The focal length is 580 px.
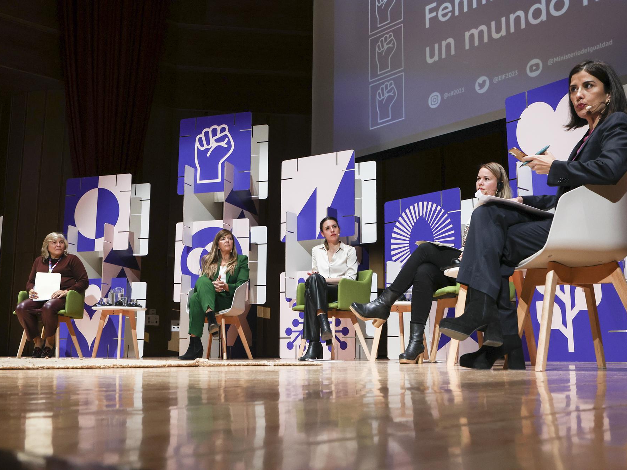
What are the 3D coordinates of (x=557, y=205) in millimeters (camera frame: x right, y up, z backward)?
(723, 88, -1718)

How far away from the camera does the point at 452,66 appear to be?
14.2ft

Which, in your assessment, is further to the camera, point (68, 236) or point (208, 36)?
point (208, 36)

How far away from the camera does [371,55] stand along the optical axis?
5.03 metres

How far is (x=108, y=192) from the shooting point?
5484 mm

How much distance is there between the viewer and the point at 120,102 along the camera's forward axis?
640 centimetres

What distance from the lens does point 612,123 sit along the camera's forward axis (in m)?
1.78

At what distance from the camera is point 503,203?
1858 millimetres

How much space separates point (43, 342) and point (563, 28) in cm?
454

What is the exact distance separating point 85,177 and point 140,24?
6.08 ft

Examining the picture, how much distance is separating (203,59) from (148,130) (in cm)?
103

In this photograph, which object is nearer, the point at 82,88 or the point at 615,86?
the point at 615,86

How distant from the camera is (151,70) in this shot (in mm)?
6522

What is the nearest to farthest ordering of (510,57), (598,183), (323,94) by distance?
(598,183)
(510,57)
(323,94)

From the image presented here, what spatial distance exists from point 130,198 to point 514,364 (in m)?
4.39

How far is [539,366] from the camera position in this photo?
5.45 ft

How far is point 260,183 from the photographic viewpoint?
5178 millimetres

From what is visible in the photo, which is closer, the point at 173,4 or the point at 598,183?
the point at 598,183

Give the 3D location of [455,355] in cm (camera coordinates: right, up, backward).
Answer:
(61, -51, -247)

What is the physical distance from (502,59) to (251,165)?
228 centimetres

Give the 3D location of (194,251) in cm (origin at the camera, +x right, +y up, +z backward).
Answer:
(-102, -14, -500)

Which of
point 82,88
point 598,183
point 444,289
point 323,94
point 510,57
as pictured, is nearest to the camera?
point 598,183

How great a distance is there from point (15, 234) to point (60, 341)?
1619 millimetres
